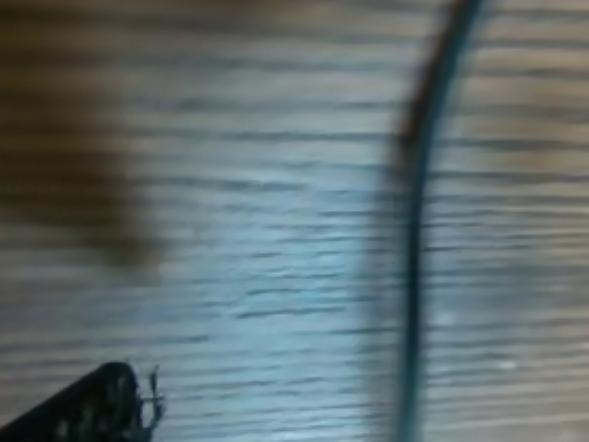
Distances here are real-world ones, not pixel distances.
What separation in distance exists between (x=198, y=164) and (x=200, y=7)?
2.3 cm

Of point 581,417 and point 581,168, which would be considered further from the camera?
point 581,417

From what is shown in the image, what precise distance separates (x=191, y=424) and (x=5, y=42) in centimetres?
7.5

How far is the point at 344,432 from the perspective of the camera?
0.447ft

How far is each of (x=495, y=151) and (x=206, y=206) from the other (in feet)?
0.15

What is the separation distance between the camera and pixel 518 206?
0.356 feet

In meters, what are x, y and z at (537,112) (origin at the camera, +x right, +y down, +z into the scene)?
(0.037, -0.017, 0.099)

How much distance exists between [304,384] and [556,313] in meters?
0.05

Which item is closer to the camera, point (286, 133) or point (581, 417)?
point (286, 133)

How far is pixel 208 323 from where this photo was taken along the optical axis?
119 millimetres

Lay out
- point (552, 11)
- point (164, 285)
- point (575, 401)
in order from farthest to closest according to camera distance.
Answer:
point (575, 401) → point (164, 285) → point (552, 11)

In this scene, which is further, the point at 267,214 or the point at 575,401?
the point at 575,401

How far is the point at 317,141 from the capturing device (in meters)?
0.10

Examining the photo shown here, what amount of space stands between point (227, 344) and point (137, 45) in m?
0.05

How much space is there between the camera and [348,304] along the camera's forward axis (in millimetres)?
118

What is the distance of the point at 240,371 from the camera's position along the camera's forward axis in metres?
0.12

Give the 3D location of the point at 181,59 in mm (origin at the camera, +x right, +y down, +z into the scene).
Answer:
(-15, -22, 93)

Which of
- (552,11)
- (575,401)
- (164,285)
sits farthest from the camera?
(575,401)

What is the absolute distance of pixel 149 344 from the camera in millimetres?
121

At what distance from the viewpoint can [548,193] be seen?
10.7 centimetres

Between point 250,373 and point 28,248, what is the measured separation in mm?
43

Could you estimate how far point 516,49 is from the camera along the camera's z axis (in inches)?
3.67

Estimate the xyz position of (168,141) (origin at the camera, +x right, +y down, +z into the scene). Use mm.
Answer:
(-17, -11, 100)
